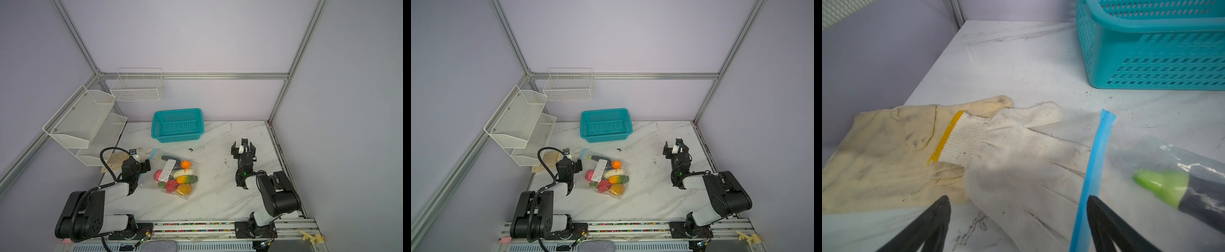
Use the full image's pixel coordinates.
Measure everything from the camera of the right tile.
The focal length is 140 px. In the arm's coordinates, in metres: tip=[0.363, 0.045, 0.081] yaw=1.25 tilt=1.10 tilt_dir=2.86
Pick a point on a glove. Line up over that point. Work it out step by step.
Glove: pixel (1018, 153)
Spot straight below the gripper: (1023, 216)
Error right in the picture ≈ -0.004 m
Error up in the picture ≈ 0.059 m
Picture right, in the arm's axes = (cos(yaw), sin(yaw)) = (cos(1.25), sin(1.25)) = (0.315, 0.949)
Picture up, in the arm's axes = (-sin(yaw), cos(yaw)) = (-0.949, 0.315)
Move = error right × picture right + error up × picture up = -0.004 × (0.315, 0.949) + 0.059 × (-0.949, 0.315) = (-0.057, 0.015) m
Target = tip + move = (0.363, 0.045) + (-0.057, 0.015) = (0.306, 0.060) m
Distance to move = √((-0.057)² + 0.015²) = 0.059 m
Already lined up (within 0.02 m)? 0.059 ≥ 0.02, so no
